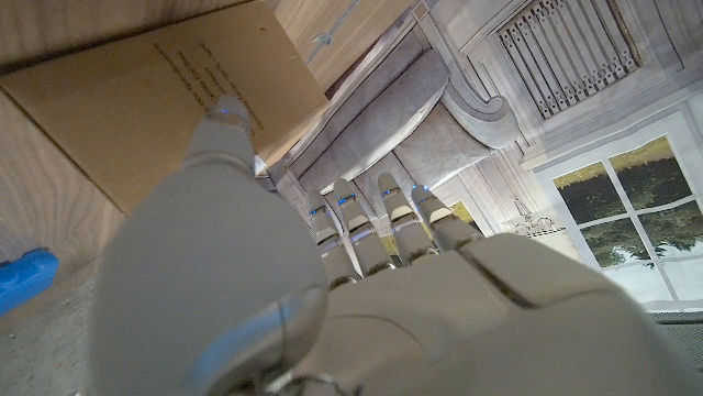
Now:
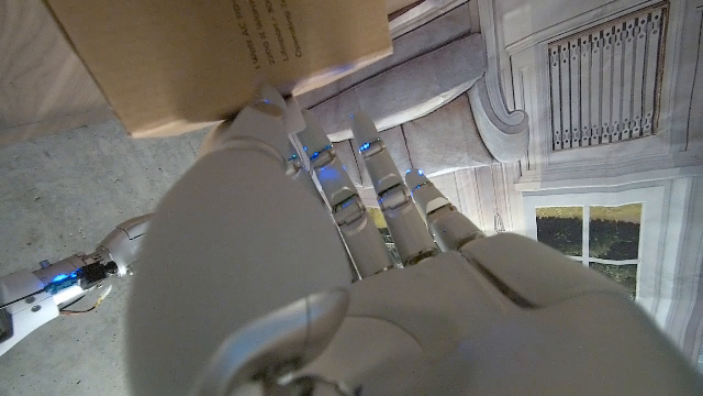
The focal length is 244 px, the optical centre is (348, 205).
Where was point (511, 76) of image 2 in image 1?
[474, 71]
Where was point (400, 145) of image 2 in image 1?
[397, 168]
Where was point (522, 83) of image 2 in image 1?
[487, 72]
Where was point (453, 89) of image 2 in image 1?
[427, 103]
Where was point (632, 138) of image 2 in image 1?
[619, 78]
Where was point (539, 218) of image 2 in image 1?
[561, 188]
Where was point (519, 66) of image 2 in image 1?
[478, 60]
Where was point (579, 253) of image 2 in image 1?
[622, 210]
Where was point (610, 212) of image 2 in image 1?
[634, 157]
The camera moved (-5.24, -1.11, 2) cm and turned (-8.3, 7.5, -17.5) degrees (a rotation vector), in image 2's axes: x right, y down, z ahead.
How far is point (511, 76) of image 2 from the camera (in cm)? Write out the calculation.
Same point in image 1: (474, 71)
Lens distortion: small, but non-square pixels can throw off triangulation
Depth by eye ≈ 49.7 cm
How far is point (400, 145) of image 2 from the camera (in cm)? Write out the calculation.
Same point in image 1: (397, 168)
Lens distortion: small
With the camera's turn undone = (397, 168) rotated by (8.3, -7.5, 17.5) degrees = (380, 144)
Disparity in x = 380 − 400 = -20 px
Pixels from centre = 380 − 348 = 32 px
Depth = (focal length × move right − pixels from centre × move ahead) / disparity = (244 × (-5.24) − 32 × 2) / (-20) = (-1278.56 − 64) / (-20) = -1342.56 / (-20) = 67.1 cm
